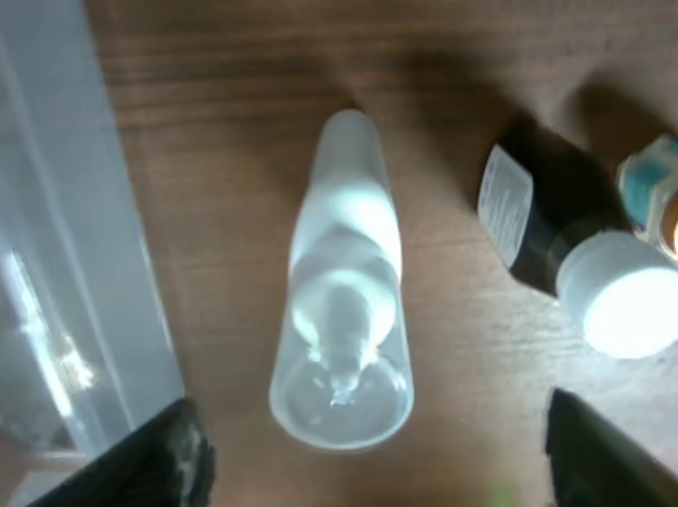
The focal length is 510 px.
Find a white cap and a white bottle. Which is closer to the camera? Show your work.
White cap: pixel (626, 290), depth ~ 12.7 cm
White bottle: pixel (343, 385), depth ~ 10.5 cm
Comparison: 10.5 < 12.7
Answer: white bottle
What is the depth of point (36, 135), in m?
0.219
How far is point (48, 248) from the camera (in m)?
0.241
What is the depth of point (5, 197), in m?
0.232
